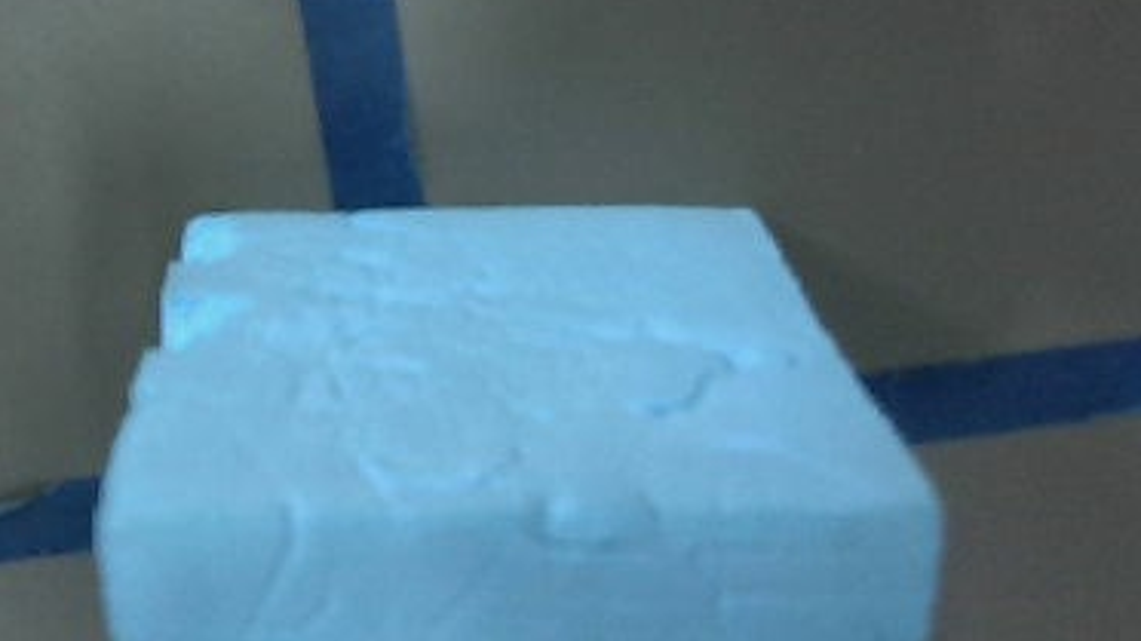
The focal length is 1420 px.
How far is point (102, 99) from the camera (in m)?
0.15
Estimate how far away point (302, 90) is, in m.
0.15
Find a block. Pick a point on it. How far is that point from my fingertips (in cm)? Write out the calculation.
Where the fingertips would meet: at (477, 620), depth ≈ 16.0 cm
Block: at (519, 525), depth ≈ 10.3 cm
Forward = object depth - fingertip depth = 10.3 - 16.0 = -5.7 cm
Right of the fingertips ≈ -0.1 cm
Down from the fingertips ≈ -2.7 cm
Distance = √(forward² + right² + down²) = √((-5.7)² + (-0.1)² + (-2.7)²) = 6.3 cm
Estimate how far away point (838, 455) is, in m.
0.11
